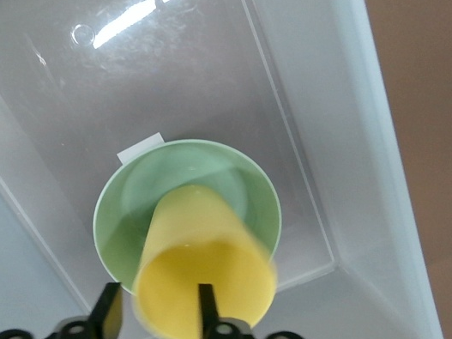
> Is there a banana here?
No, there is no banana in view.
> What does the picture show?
A yellow cup rests in a pale green bowl inside a whitish plastic bin, with black gripper fingers at the bottom edge.
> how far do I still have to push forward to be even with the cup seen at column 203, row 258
79 millimetres
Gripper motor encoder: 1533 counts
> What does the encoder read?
1533 counts
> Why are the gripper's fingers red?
They're black, not red.
